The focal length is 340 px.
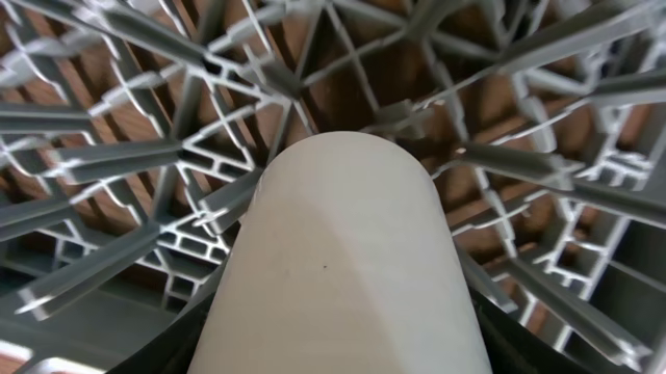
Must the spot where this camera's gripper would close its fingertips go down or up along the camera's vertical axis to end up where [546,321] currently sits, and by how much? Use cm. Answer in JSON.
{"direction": "down", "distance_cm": 4.9}

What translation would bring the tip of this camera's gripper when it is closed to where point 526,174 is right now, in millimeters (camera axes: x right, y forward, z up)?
(73, 32, 39)

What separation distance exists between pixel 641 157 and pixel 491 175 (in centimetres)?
8.3

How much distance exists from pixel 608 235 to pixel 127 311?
0.286 metres

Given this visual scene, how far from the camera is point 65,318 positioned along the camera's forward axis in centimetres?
17.8

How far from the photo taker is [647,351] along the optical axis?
16.2cm

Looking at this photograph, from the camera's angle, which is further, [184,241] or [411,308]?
[184,241]

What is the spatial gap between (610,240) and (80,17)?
270 mm

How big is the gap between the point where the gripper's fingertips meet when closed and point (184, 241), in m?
0.137

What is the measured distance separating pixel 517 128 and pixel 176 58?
7.14 inches

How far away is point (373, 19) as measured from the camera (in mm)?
180

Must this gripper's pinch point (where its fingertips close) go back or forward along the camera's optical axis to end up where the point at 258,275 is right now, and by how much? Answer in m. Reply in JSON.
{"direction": "back", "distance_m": 0.024}

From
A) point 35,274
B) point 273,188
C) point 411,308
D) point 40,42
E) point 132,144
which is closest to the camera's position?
point 411,308

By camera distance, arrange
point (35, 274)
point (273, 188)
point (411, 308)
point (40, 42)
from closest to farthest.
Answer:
point (411, 308) < point (273, 188) < point (40, 42) < point (35, 274)

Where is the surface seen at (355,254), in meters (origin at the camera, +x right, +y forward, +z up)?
(0.004, 0.072, -0.014)

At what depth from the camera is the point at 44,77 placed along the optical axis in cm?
17.4

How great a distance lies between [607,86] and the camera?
0.172m

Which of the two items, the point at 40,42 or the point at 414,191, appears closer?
the point at 414,191

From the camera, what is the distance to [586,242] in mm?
194

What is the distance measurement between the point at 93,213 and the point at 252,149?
111 millimetres

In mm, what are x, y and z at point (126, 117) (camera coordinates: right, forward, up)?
(-123, 197, 41)

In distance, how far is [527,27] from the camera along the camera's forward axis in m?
0.182

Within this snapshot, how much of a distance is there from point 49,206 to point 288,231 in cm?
17.8

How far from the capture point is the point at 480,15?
18.2 cm

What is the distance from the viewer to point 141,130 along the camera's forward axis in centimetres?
20.0

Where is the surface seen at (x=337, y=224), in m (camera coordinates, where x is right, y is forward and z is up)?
(0.001, 0.077, -0.009)

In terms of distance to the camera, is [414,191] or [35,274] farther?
[35,274]
